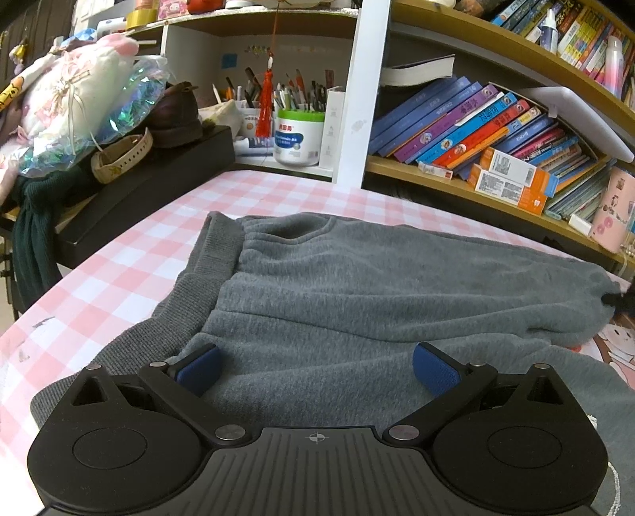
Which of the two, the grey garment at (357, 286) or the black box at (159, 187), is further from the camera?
black box
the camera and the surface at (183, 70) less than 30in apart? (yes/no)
Yes.
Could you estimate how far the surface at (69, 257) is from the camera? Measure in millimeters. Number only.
230
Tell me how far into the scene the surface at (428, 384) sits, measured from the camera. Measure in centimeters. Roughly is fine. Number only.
12
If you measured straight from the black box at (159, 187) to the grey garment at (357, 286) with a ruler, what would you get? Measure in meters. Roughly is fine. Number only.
0.28
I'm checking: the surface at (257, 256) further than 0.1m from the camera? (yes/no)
Yes.
